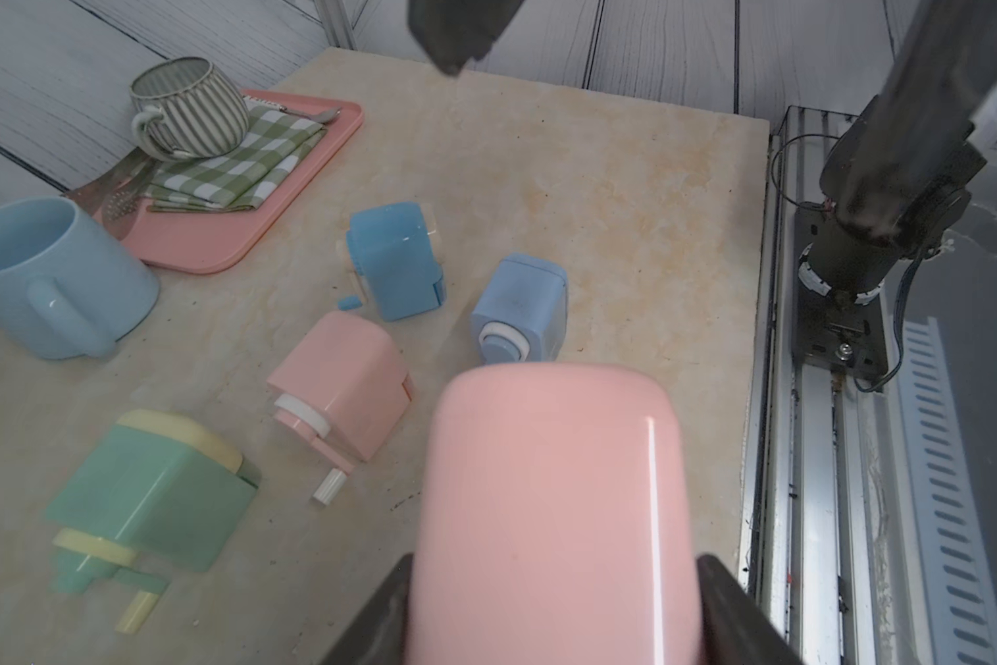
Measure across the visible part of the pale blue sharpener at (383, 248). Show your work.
True span ≈ 8.7 cm
Endpoints: (377, 207), (395, 319)
Span in the image = √((395 − 377)² + (319 − 207)²) = 113 px
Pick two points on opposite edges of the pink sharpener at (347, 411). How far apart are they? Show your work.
True span ≈ 8.3 cm
Endpoints: (286, 357), (382, 443)
Span in the image = √((382 − 286)² + (443 − 357)²) = 129 px
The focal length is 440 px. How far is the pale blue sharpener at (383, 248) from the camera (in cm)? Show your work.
Depth = focal length × true span / span in the image = 440 × 8.7 / 113 = 33.9 cm
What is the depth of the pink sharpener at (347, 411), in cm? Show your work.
Depth = focal length × true span / span in the image = 440 × 8.3 / 129 = 28.3 cm
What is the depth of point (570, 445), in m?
0.079
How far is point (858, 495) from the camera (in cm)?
29.8
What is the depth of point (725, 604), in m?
0.077
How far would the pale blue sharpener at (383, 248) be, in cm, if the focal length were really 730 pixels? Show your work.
Depth = focal length × true span / span in the image = 730 × 8.7 / 113 = 56.2 cm
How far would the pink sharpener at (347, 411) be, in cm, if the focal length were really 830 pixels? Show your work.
Depth = focal length × true span / span in the image = 830 × 8.3 / 129 = 53.4 cm
